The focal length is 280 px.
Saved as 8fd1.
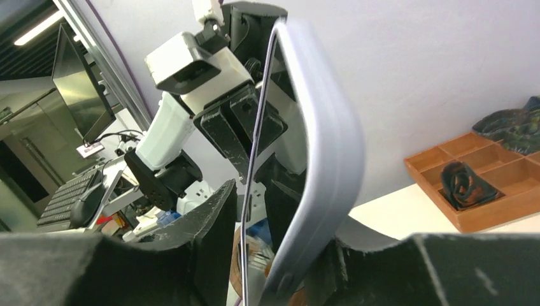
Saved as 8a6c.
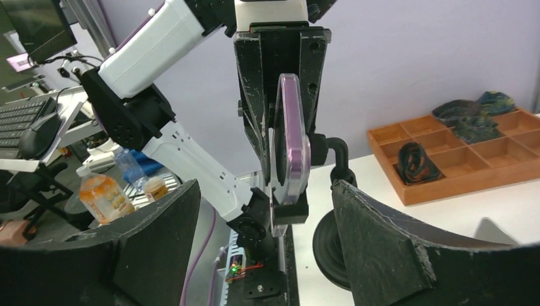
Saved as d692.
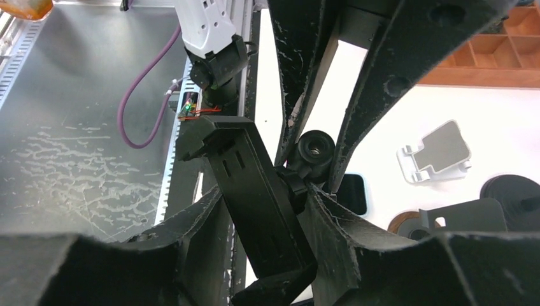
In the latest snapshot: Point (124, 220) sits 43.3 cm from the camera.
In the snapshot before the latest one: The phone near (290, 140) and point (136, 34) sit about 29.0 cm from each other.
